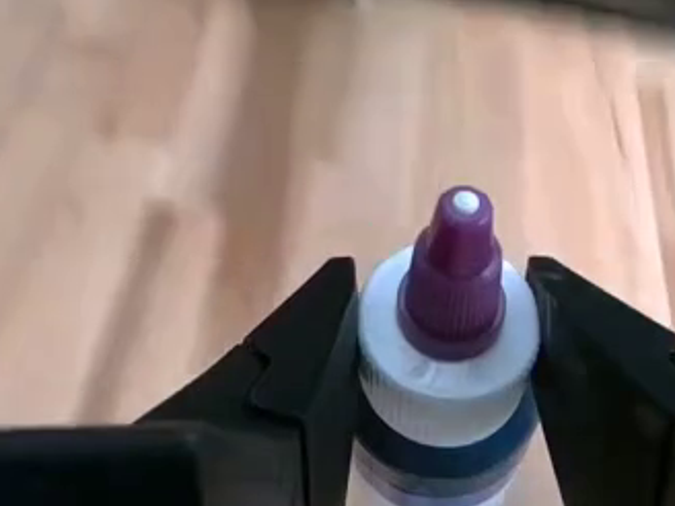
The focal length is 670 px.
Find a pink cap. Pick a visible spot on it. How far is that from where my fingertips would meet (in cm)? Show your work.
Where the fingertips would meet: pixel (447, 283), depth ≈ 10.9 cm
Pink cap: pixel (451, 295), depth ≈ 8.6 cm
Ahead = object depth − fingertip depth = 8.6 − 10.9 = -2.3 cm
Right of the fingertips ≈ -0.2 cm
Down from the fingertips ≈ -0.2 cm
Distance = √(ahead² + right² + down²) = √((-2.3)² + (-0.2)² + (-0.2)²) = 2.3 cm
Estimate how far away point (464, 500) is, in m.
0.106
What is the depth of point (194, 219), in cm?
37.5
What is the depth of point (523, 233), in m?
0.408
